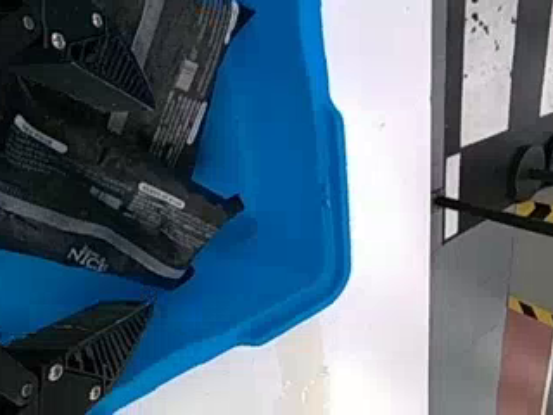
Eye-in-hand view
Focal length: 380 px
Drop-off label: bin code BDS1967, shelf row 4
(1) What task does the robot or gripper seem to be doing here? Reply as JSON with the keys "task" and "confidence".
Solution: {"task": "reaching in with an open gripper to pick up a packet", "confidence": "medium"}
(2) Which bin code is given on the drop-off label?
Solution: The bin code on the label is BDS1967.
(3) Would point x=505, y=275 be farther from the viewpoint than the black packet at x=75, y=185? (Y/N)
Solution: Y
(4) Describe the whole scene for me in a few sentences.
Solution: A black two-fingered gripper reaches in from the left over a blue bin holding dark packets with pale printing. The bin sits on a white surface. On the right, past the edge of that surface, there is a grey area with yellow and black striped markings.
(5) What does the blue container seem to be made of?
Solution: Smooth plastic
